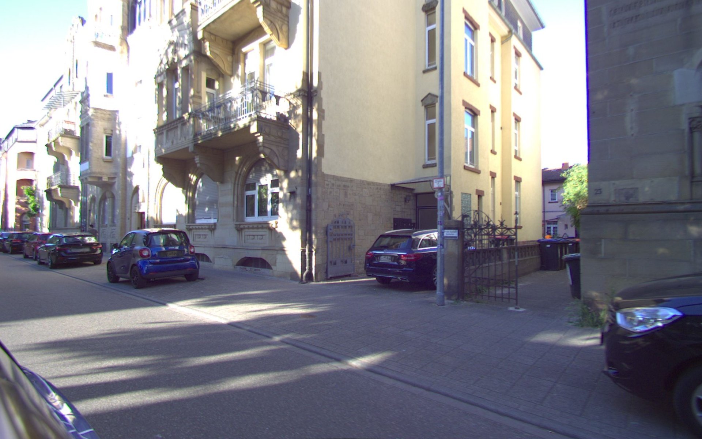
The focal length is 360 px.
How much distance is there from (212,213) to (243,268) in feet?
9.74

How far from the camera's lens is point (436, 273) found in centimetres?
887

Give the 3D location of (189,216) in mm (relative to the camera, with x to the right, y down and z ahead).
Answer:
(-6378, -69, 14902)

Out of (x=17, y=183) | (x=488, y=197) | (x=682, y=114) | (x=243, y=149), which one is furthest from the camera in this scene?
(x=17, y=183)

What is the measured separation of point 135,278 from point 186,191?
242 inches

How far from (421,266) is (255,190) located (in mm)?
7662

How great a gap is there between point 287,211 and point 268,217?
3.31 meters

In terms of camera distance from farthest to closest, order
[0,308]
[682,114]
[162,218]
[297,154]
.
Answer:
[162,218]
[297,154]
[0,308]
[682,114]

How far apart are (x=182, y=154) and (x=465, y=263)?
10.8 metres

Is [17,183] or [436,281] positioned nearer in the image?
[436,281]

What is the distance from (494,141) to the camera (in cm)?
1837

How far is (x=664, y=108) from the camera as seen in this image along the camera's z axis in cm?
527

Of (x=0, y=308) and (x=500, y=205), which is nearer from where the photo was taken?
(x=0, y=308)

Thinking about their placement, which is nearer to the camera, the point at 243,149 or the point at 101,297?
the point at 101,297

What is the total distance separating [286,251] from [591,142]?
7.62 m

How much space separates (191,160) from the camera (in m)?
14.6

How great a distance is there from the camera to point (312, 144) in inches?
412

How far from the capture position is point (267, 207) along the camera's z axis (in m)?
11.9

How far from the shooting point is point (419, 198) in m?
14.7

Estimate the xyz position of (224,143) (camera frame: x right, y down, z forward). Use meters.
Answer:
(-3.92, -2.36, 11.78)

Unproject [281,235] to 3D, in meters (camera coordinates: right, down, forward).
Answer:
(-1.90, 0.49, 10.79)

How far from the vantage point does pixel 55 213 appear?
31181 millimetres

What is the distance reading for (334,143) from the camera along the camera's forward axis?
10905 millimetres
